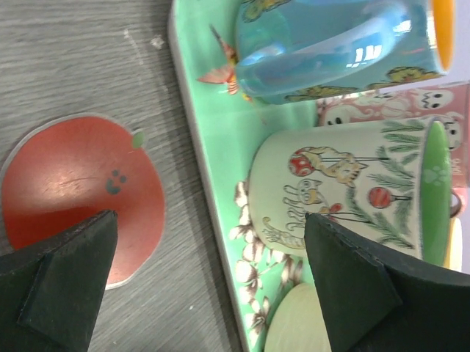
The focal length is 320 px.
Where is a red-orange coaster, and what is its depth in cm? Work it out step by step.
Pixel: (78, 170)
Edges: (6, 161), (163, 227)
Size in pixels = √((163 - 6)² + (227 - 161)²) = 170 px
True size ≈ 8.5 cm
Depth = focal length · true size / size in pixels = 320 · 8.5 / 170 = 16.0 cm
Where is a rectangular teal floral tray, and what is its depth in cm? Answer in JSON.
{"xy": [233, 122], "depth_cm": 22.2}
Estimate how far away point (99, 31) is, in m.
0.154
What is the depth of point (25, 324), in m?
0.077
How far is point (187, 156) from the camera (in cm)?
19.7
